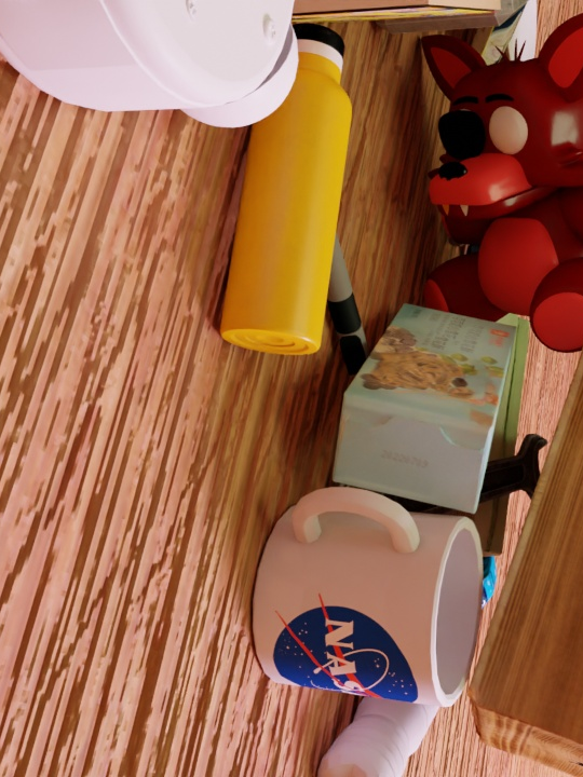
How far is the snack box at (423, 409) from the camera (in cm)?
55.4
